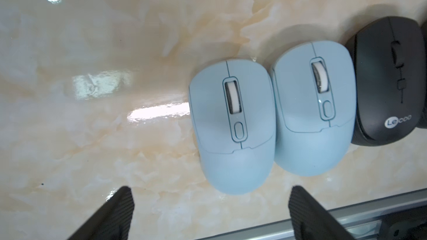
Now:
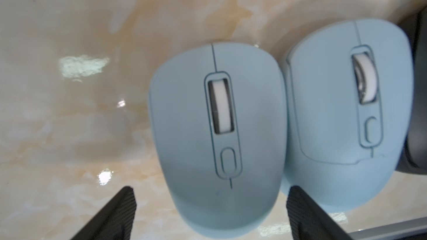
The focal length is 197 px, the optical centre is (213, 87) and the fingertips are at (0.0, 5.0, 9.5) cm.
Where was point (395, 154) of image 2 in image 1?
[348, 126]
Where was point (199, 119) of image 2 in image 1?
[220, 105]
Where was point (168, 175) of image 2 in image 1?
[201, 142]
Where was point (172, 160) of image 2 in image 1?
[203, 132]
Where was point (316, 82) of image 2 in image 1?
[291, 81]
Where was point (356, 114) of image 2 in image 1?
[316, 99]
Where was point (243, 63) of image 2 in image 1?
[245, 71]
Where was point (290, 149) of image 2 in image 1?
[278, 126]
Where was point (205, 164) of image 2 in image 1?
[224, 132]
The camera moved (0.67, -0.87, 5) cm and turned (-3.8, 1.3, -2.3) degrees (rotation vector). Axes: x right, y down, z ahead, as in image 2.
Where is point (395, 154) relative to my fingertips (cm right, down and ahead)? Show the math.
Same point in image 1: (348, 126)
Lens distortion: small
Corrected for the turn = (348, 126) rotated by (3.8, -1.3, 2.3) degrees = (339, 117)
Parallax in x = 339 - 395 = -56 px
Pixels from centre = 339 - 213 = 126 px
Depth = (focal length * move right - pixels from centre * move ahead) / parallax = (197 * 0.67 - 126 * 5) / (-56) = (131.99 - 630) / (-56) = -498.01 / (-56) = 8.9 cm
Right of the camera: about 8.2 cm
Down from the camera: about 2.8 cm
Offset = (right, down, depth) - fingertips = (8.2, 2.8, 8.9) - (0.0, 5.0, 9.5) = (8.2, -2.2, -0.6) cm
Between the fingers? no
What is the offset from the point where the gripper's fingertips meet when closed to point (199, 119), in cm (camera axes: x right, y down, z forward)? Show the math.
Same point in image 1: (220, 105)
Lens distortion: small
Corrected for the turn = (220, 105) rotated by (3.8, -1.3, 2.3) degrees = (215, 92)
Parallax in y = 92 - 119 = -27 px
Pixels from centre = 92 - 87 = 5 px
Depth = (focal length * move down - pixels from centre * move ahead) / parallax = (197 * (-0.87) - 5 * 5) / (-27) = (-171.39 - 25) / (-27) = -196.39 / (-27) = 7.3 cm
Right of the camera = (x - centre x) * depth / focal length = (199 - 213) * 7.3 / 197 = -0.5 cm
Down from the camera = (y - centre y) * depth / focal length = (119 - 87) * 7.3 / 197 = 1.2 cm
Offset = (right, down, depth) - fingertips = (-0.5, 1.2, 7.3) - (0.0, 5.0, 9.5) = (-0.5, -3.8, -2.2) cm
Between the fingers? no
